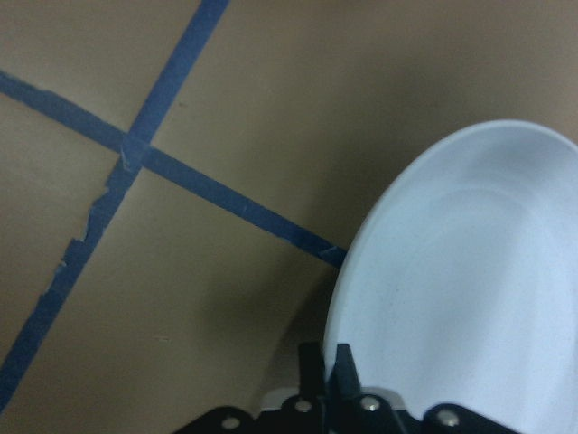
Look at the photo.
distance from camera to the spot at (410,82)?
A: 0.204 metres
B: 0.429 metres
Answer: A
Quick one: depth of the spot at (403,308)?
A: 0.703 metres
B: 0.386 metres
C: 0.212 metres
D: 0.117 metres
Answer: C
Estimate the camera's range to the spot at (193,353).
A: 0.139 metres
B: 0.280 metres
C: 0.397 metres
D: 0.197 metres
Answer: D
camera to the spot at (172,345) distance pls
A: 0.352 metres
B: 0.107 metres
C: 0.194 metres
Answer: C
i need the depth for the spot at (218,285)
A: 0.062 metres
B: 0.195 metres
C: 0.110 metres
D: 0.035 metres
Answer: B
